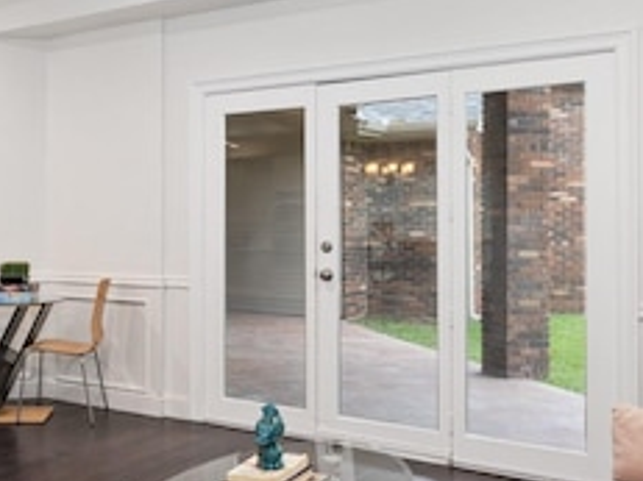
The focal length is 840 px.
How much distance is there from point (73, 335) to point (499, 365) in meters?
2.97

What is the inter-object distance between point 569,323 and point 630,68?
1261mm

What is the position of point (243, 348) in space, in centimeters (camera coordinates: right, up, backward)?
(-52, -69, -542)

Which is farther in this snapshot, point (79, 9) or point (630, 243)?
point (79, 9)

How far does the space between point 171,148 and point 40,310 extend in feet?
4.73

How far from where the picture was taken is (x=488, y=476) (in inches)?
180

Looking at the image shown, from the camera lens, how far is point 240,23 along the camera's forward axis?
5300mm

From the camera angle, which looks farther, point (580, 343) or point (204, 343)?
point (204, 343)

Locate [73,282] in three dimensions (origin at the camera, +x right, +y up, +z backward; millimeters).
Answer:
(-1804, -304, -5902)

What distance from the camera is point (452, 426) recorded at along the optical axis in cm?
477

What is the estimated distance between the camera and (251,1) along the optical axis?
5.17 m

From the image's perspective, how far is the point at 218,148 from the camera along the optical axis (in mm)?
5437

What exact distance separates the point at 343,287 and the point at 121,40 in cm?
231

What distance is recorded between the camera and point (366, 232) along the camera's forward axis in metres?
5.03

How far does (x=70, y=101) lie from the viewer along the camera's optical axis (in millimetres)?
5898

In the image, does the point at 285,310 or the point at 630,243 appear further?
the point at 285,310

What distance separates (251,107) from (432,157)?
1197 mm

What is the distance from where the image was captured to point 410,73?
4.85 m

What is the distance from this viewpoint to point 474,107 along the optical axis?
471 centimetres

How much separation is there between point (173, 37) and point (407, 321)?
2.38 meters

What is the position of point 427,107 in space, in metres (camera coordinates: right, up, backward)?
(0.54, 0.74, -4.83)
